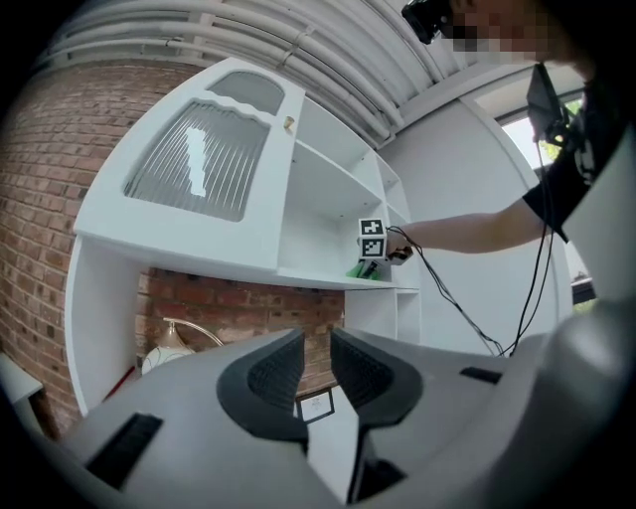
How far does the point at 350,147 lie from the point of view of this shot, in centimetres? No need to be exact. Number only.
63
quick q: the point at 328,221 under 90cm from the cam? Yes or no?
yes
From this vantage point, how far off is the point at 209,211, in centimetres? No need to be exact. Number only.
18
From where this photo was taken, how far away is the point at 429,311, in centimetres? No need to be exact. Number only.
84
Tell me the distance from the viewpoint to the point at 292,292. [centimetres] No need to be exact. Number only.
58
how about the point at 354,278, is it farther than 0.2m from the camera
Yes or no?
yes
